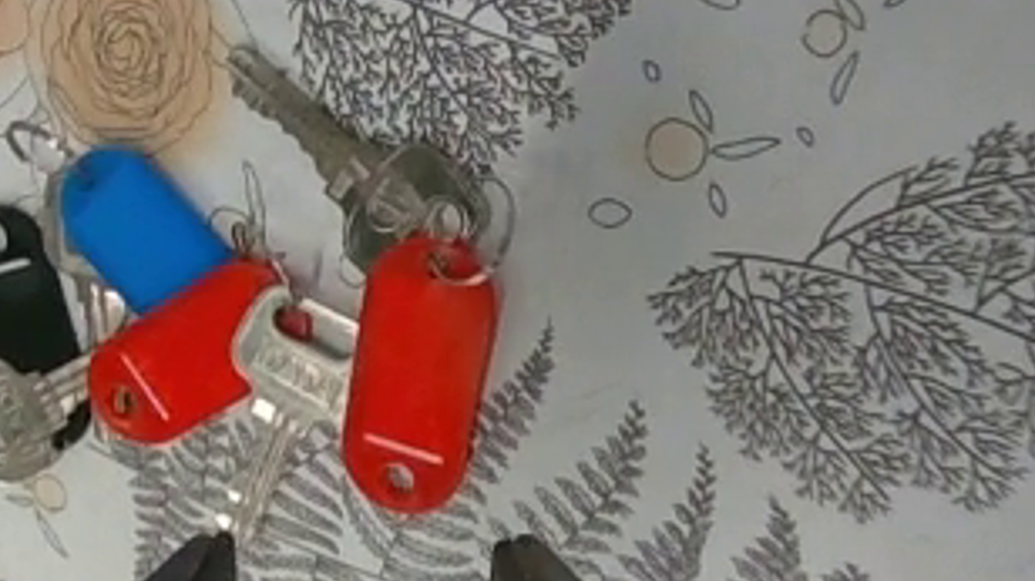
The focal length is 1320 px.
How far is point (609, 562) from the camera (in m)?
0.215
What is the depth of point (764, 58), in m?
0.183
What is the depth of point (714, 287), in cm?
19.5
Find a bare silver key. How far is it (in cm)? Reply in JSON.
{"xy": [354, 172], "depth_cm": 21.5}
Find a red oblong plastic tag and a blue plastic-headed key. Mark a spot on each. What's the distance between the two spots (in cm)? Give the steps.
Red oblong plastic tag: at (421, 371), depth: about 21.3 cm
Blue plastic-headed key: at (142, 226), depth: about 23.2 cm
Offset in the image plane: about 5.5 cm
Depth offset = 23.2 - 21.3 = 1.9 cm
Total distance = sqrt(offset in the image plane^2 + depth offset^2) = sqrt(5.5^2 + 1.9^2) = 5.8 cm
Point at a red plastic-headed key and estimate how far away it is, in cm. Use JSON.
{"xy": [186, 354], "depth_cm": 23.2}
